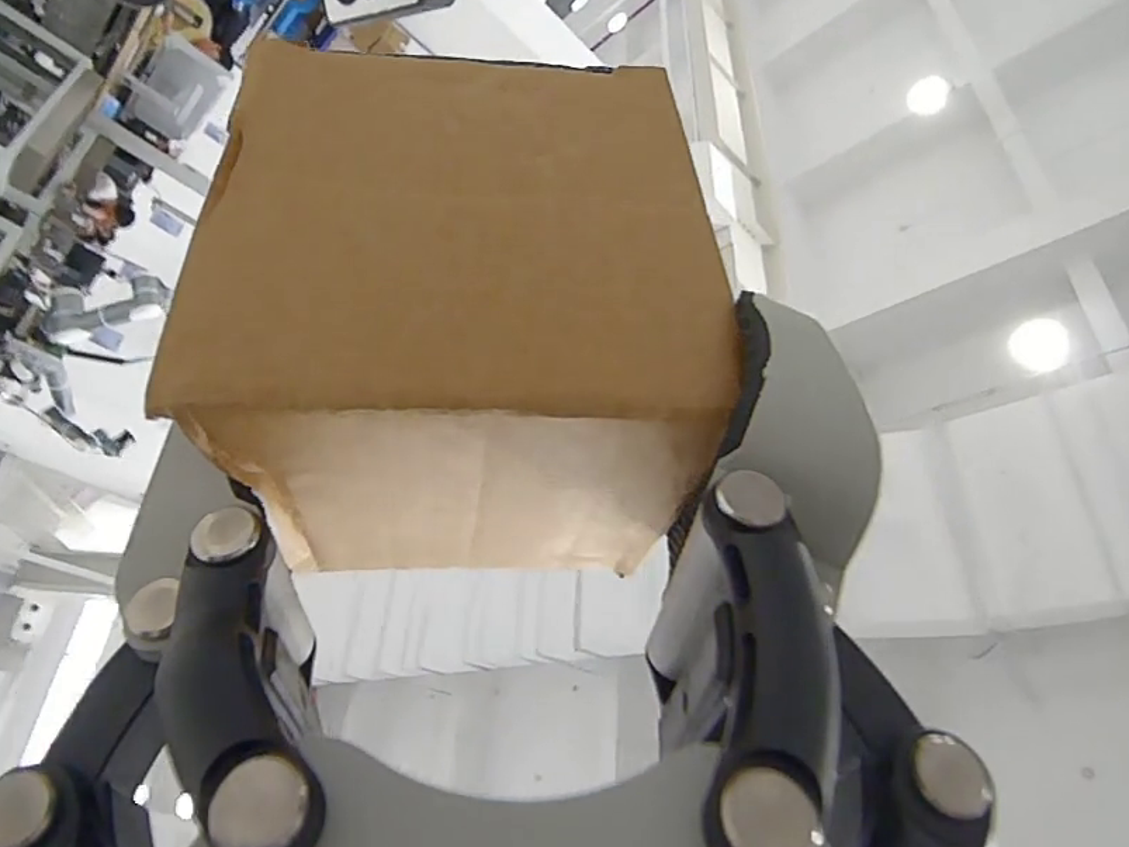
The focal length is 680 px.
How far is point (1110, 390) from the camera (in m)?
3.222
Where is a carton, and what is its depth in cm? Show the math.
Location: (442, 270)
Endpoints: (172, 304), (738, 334)
Apparent size = √((738 - 172)² + (334 - 304)²) = 567 px
Physical size ≈ 7.9 cm
Depth = focal length · physical size / apparent size = 680 · 7.9 / 567 = 9.5 cm
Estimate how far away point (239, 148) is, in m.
0.109
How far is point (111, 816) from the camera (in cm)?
6.9
